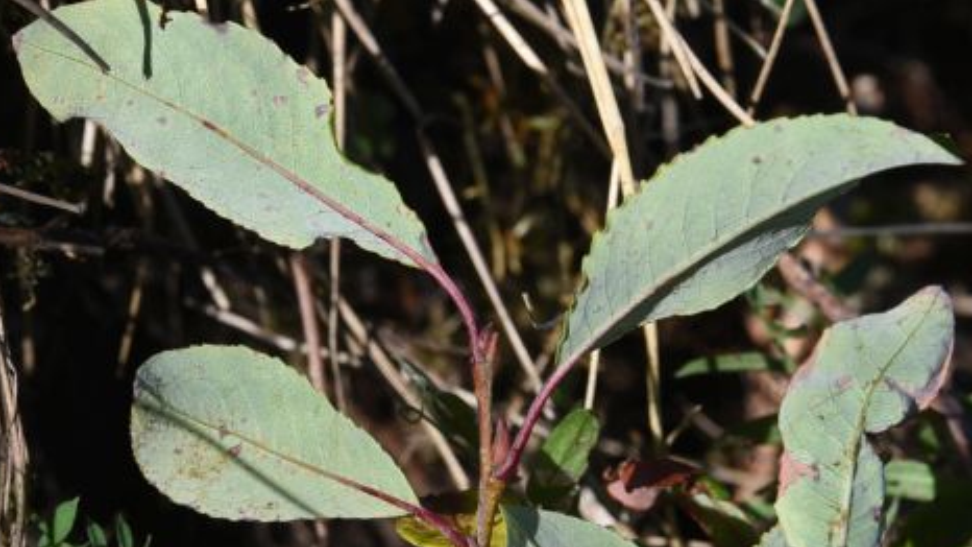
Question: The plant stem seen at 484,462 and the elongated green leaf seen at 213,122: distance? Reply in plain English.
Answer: Measured in 3D, the distance from the plant stem seen at 484,462 to the elongated green leaf seen at 213,122 is 4.3 cm.

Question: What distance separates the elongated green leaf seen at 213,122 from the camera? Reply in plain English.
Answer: The distance from the camera to the elongated green leaf seen at 213,122 is 26.5 cm.

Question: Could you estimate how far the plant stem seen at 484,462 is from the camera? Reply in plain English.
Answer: The camera sees the plant stem seen at 484,462 at a depth of 26.5 cm.

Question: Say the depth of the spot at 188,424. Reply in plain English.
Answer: As far as I can tell, the spot at 188,424 is 26.4 cm from the camera.

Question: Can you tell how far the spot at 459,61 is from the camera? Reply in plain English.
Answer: Relative to the camera, the spot at 459,61 sits at a depth of 33.7 cm.

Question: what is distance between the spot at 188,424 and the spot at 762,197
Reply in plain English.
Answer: Going straight from the spot at 188,424 to the spot at 762,197 covers 5.9 cm.

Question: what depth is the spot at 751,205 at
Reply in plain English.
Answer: The spot at 751,205 appears at a camera distance of 25.7 cm.

